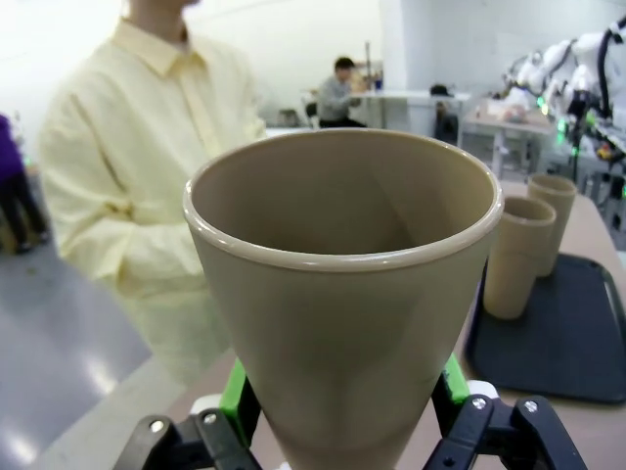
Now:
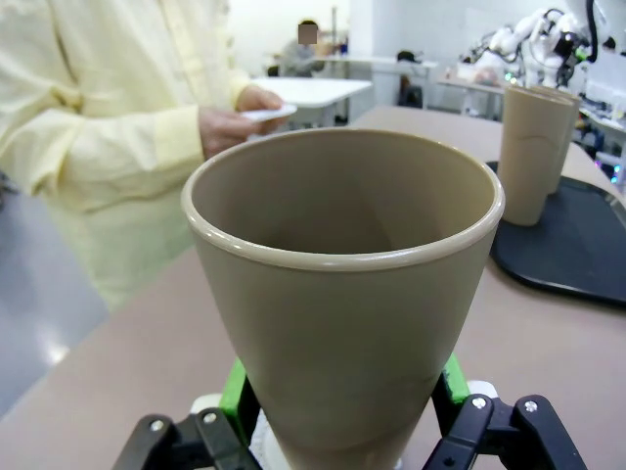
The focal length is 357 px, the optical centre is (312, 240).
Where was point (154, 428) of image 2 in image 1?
on the gripper
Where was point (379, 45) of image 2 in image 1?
[413, 78]
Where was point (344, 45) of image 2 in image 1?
[379, 80]
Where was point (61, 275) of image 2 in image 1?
[111, 314]
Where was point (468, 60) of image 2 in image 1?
[497, 96]
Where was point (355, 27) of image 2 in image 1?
[389, 61]
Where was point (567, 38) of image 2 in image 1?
[579, 97]
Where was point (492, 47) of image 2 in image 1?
[520, 82]
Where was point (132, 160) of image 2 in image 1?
[180, 266]
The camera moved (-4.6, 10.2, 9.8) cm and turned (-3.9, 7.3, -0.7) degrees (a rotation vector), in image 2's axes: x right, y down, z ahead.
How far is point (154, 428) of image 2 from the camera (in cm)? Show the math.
Match in image 1: it moves with the camera, so can't triangulate
Depth by eye ≈ 8.3 cm
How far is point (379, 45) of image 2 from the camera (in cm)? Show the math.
Match in image 1: (413, 78)
Lens distortion: too large to triangulate
Depth by eye ≈ 314.6 cm
